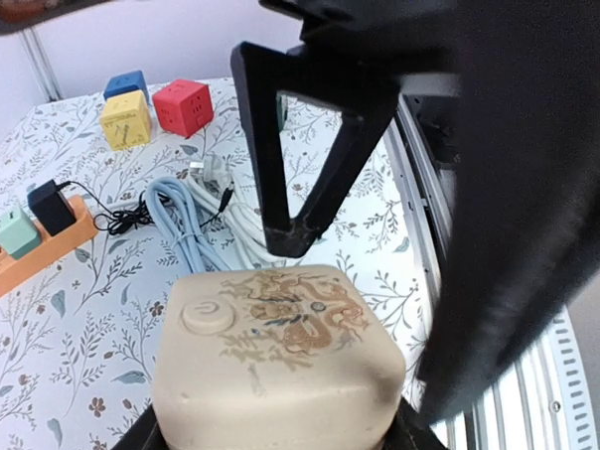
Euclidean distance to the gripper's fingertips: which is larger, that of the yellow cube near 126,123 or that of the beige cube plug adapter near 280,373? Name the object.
yellow cube
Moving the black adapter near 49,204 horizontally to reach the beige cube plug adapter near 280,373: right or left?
right
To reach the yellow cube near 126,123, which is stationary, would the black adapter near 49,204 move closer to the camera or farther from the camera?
farther
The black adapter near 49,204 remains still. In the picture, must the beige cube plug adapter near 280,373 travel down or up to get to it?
up
